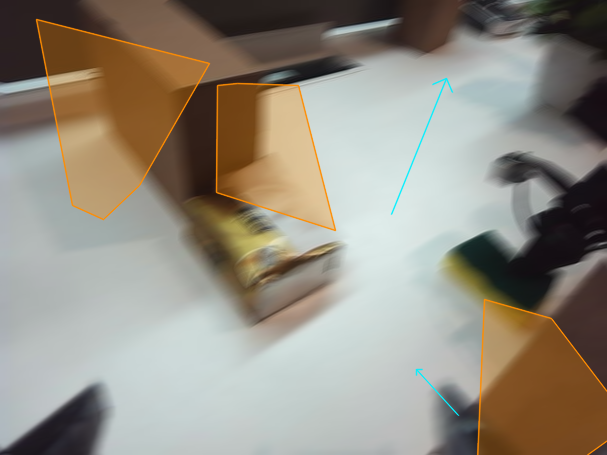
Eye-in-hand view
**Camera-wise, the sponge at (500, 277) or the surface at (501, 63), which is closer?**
the sponge at (500, 277)

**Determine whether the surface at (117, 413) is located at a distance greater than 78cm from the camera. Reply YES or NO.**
NO

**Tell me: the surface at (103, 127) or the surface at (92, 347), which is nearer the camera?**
the surface at (92, 347)

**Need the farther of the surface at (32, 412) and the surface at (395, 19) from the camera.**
the surface at (395, 19)

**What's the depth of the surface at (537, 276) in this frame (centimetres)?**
about 46.4cm

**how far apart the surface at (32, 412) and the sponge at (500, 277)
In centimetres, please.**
about 44.5cm

